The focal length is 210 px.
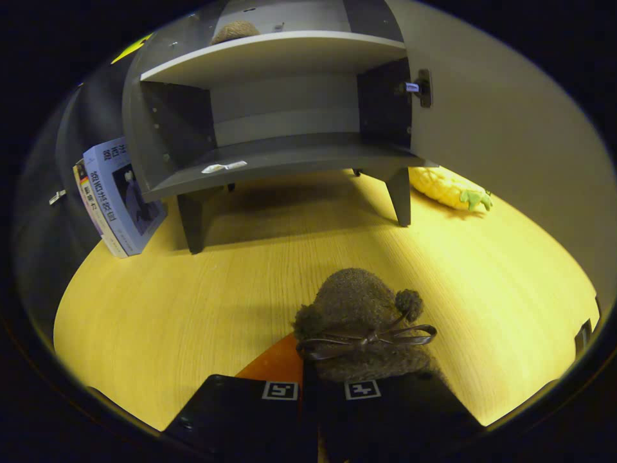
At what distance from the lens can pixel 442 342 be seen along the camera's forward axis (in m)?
0.145

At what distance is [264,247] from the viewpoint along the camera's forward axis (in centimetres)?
30.3

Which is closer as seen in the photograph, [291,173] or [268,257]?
[291,173]

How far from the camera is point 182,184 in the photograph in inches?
8.34

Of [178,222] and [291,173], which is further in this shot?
[178,222]

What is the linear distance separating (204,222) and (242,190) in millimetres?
162

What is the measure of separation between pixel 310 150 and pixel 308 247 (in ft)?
0.497

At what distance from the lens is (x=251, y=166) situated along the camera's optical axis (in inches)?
8.66

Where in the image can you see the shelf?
[272,54]

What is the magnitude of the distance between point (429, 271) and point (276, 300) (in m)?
0.190

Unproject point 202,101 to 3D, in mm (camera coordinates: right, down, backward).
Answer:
(-239, -328, -330)

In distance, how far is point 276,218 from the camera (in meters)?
0.371

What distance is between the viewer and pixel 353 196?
417 mm

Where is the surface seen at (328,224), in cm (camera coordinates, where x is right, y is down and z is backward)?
(3.2, -1.3, -33.6)

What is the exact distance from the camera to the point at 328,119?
424mm

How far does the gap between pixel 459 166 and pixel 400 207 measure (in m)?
0.142

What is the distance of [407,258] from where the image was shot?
25.2 cm

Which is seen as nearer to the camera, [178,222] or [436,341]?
[436,341]
